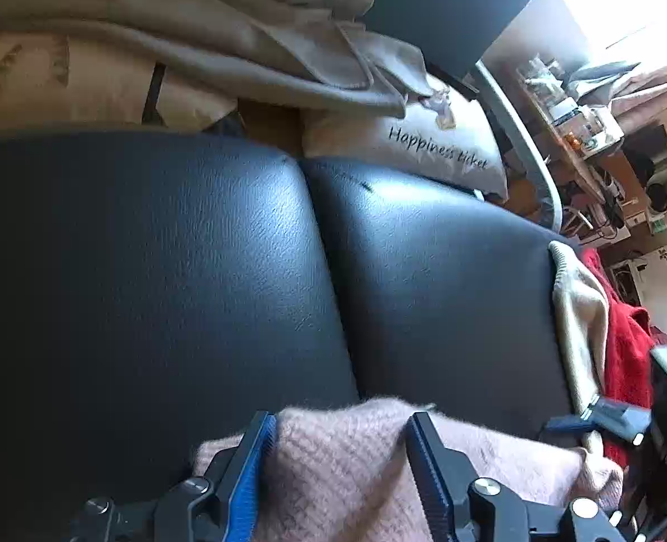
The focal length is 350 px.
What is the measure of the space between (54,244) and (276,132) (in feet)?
1.17

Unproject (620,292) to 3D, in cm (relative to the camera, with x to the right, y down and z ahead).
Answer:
(217.8, 6.0, 198.2)

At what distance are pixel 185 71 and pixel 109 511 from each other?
16.85 inches

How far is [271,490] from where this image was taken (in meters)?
0.10

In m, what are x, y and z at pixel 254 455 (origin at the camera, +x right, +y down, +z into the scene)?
(-0.023, 0.053, 0.088)

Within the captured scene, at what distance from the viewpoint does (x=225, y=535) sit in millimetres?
57

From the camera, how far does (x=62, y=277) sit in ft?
0.42

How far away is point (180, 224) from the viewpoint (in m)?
0.17

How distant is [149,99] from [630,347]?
2.224ft

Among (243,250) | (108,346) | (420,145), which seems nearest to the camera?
(108,346)

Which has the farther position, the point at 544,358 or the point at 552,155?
the point at 552,155

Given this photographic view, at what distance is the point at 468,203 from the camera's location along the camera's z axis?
33.1cm

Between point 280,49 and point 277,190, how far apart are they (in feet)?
1.02

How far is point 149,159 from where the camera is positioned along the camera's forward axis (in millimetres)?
173

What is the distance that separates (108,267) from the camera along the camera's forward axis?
14.2cm

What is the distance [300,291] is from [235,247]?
0.04 metres

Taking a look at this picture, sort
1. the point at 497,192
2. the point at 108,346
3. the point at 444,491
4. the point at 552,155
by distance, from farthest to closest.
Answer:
1. the point at 552,155
2. the point at 497,192
3. the point at 108,346
4. the point at 444,491

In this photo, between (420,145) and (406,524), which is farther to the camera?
(420,145)

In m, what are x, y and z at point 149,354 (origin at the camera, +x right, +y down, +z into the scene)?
(-0.084, 0.035, 0.138)

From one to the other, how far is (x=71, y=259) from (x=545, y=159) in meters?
1.24

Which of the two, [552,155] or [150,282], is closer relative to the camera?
[150,282]

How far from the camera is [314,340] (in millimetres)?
185

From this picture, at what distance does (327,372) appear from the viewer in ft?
0.59
